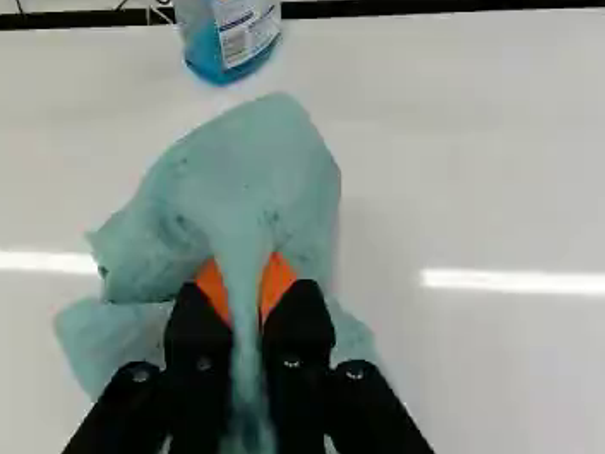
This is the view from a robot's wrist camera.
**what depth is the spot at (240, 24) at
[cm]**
35.8

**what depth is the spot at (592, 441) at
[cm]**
26.8

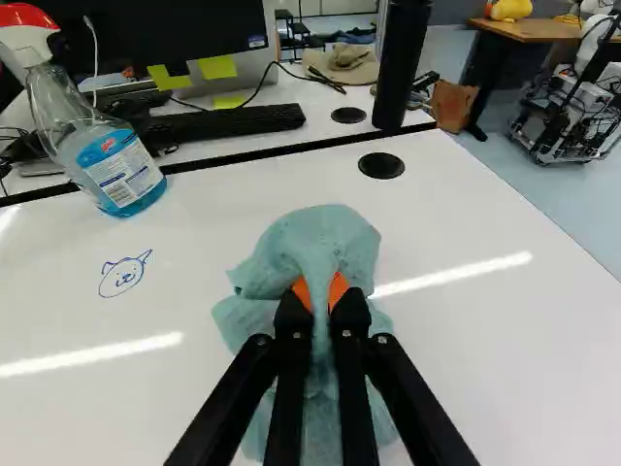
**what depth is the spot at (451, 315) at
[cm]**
26.3

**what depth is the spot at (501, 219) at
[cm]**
35.1

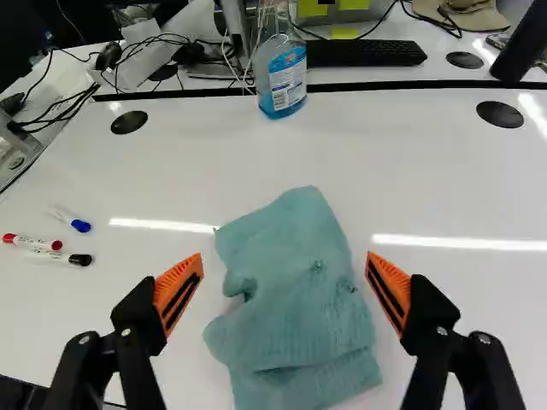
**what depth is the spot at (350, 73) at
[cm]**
51.6

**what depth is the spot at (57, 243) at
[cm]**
32.3

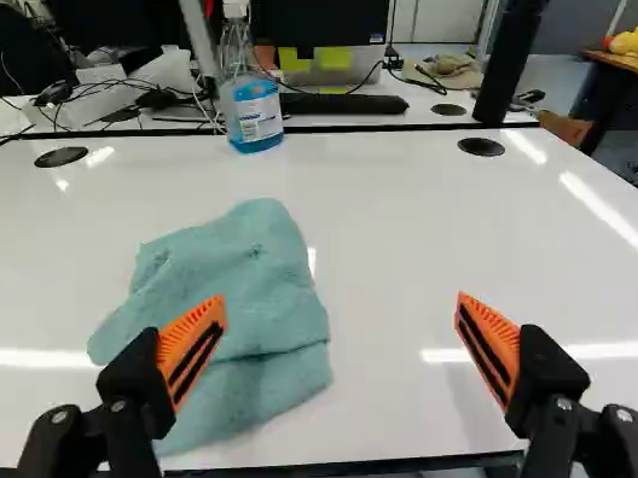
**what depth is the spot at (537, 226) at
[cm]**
36.7

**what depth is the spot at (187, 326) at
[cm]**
14.7

